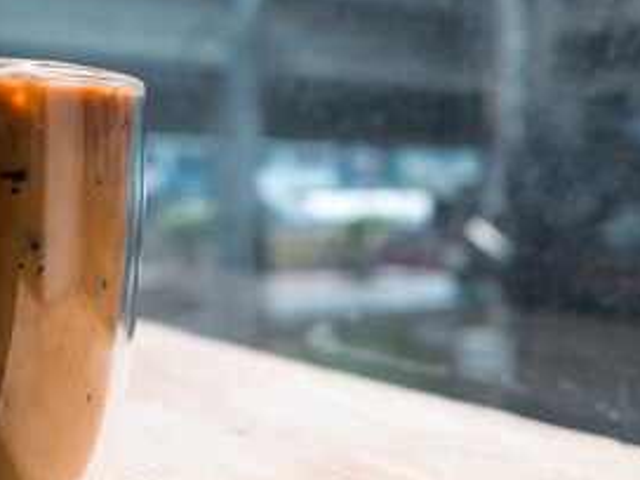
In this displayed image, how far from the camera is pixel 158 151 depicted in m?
1.39

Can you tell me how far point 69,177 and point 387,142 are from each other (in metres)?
0.64

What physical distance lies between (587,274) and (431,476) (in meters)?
0.31

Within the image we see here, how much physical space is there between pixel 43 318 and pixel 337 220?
78cm

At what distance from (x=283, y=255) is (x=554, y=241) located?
54 centimetres

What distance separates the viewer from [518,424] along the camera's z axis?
601mm

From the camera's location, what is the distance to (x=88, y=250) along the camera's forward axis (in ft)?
1.20

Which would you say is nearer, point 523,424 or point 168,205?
point 523,424

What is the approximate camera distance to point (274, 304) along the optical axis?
3.76 feet

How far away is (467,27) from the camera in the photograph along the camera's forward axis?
2.84ft

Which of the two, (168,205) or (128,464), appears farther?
(168,205)

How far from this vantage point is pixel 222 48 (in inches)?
51.5

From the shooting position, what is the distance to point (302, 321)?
3.43 feet

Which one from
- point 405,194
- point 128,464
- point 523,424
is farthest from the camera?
point 405,194

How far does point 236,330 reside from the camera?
41.1 inches

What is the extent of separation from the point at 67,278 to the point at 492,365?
0.50 metres

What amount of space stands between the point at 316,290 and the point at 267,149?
210mm

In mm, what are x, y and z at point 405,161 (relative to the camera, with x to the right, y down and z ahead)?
(91, -84, 948)

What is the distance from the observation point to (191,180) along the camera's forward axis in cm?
140

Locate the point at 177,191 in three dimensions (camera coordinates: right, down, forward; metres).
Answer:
(-0.23, -0.08, 1.44)

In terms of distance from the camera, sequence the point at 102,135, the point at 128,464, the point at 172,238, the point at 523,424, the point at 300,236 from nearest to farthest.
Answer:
1. the point at 102,135
2. the point at 128,464
3. the point at 523,424
4. the point at 300,236
5. the point at 172,238

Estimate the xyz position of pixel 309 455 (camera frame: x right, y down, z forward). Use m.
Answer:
(-0.01, 0.13, 0.52)

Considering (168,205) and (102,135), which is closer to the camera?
(102,135)
